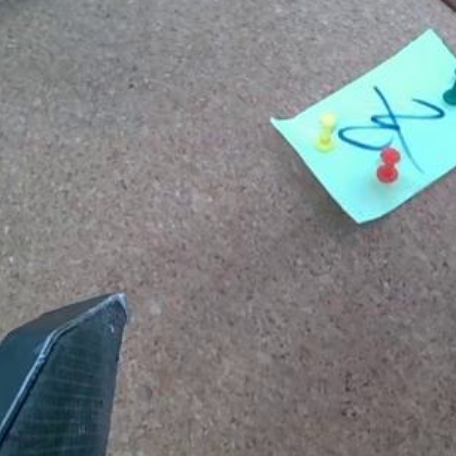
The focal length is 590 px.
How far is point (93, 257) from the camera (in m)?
0.199
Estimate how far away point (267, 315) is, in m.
0.189
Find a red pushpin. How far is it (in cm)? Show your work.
Location: (386, 164)
Edge pixels: (386, 182), (392, 146)
Size in pixels = √((392 - 386)² + (182 - 146)²) = 36 px
Real size ≈ 1.3 cm
Distance from the camera = focal length × real size / size in pixels = 590 × 1.3 / 36 = 21.3 cm
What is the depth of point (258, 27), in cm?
24.8
